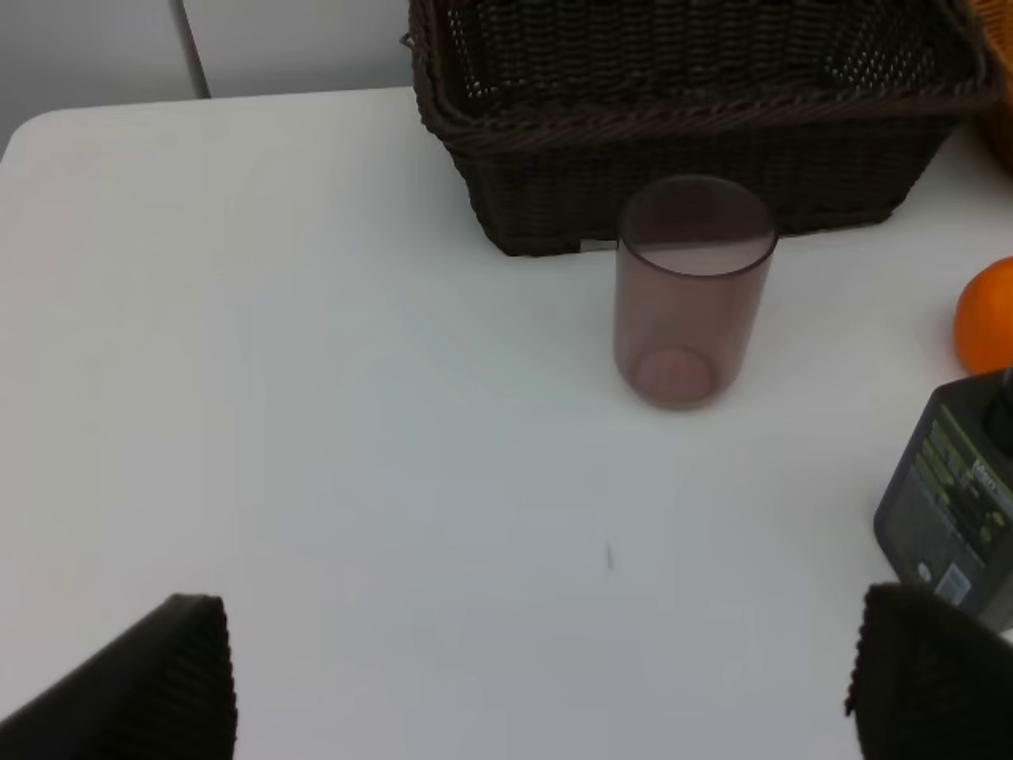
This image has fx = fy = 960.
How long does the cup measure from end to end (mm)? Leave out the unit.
114
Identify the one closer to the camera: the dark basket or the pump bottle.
pump bottle
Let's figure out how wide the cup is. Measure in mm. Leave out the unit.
64
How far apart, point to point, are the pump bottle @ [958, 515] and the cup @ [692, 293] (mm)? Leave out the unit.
133
